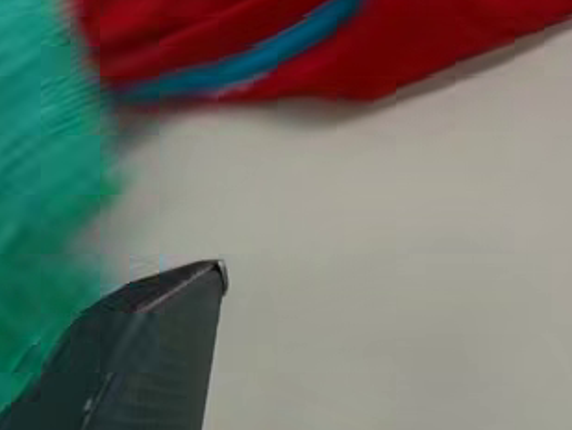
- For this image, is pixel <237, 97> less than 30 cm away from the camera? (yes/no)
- yes
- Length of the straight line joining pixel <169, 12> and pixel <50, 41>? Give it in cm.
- 6.6 cm
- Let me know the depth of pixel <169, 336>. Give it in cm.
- 8.1 cm
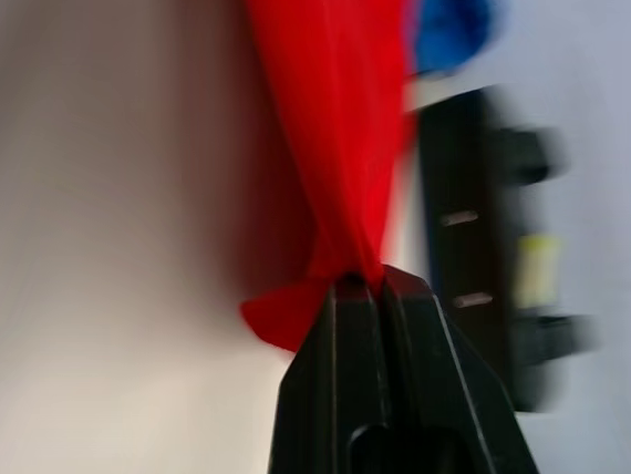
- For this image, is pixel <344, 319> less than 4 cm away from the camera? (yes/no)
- no
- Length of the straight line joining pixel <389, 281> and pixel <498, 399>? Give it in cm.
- 2.8 cm
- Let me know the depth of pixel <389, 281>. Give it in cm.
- 8.0 cm
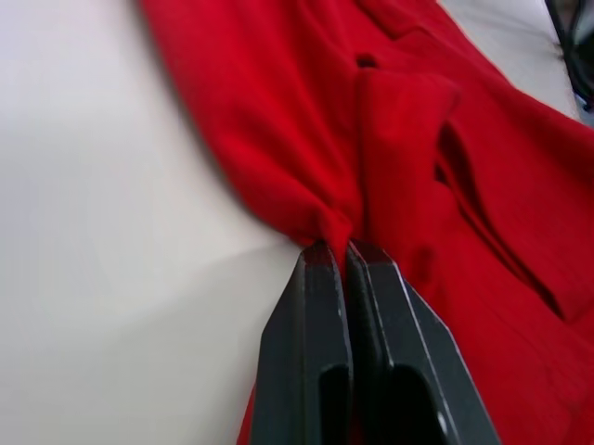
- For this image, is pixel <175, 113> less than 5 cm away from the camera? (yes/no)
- no
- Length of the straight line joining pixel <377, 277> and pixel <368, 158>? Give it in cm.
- 4.6 cm
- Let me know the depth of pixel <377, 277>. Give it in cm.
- 7.0 cm
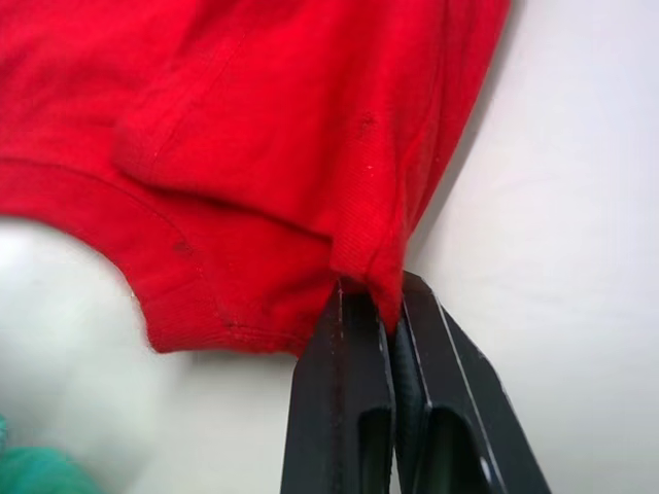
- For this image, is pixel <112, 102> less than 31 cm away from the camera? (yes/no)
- yes
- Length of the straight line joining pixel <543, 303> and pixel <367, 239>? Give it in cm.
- 5.3 cm
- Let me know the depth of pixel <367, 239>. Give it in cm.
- 7.1 cm
